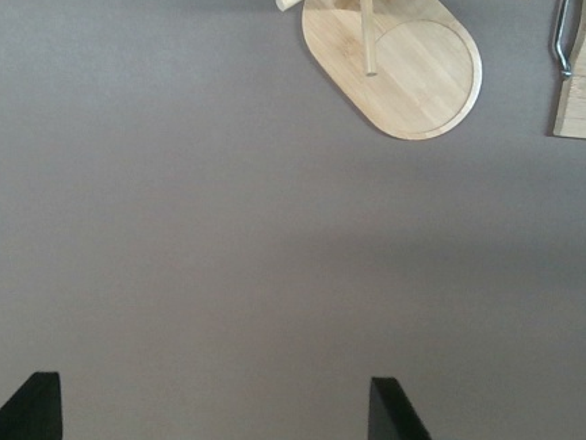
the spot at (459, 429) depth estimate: 69 cm
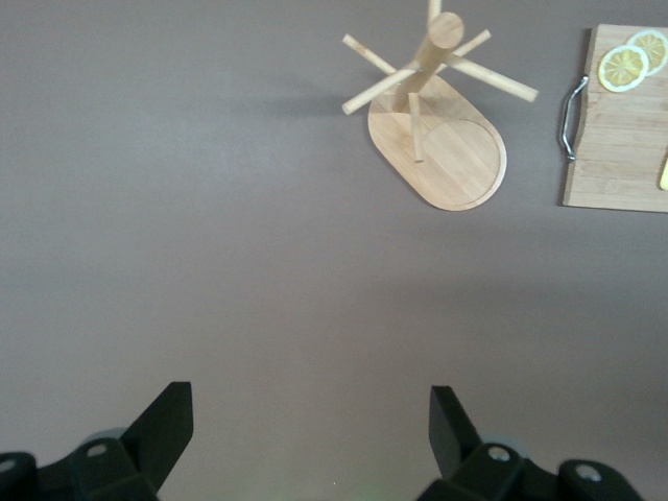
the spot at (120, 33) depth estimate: 56 cm
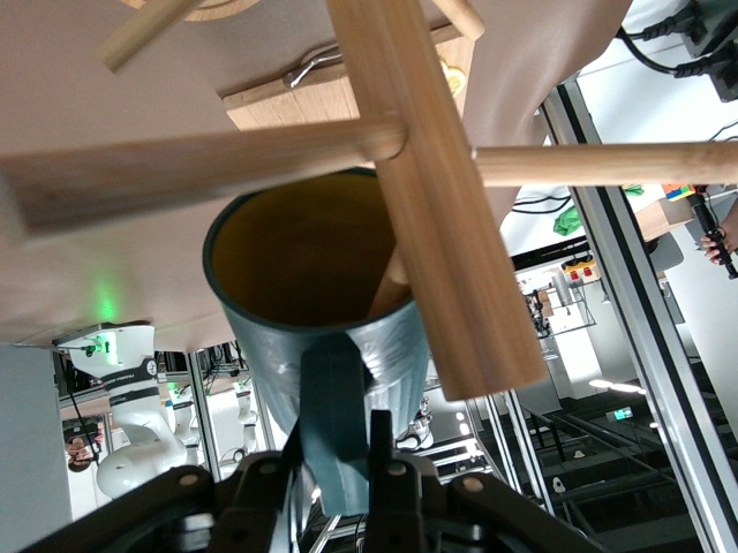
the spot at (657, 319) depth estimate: 48 cm
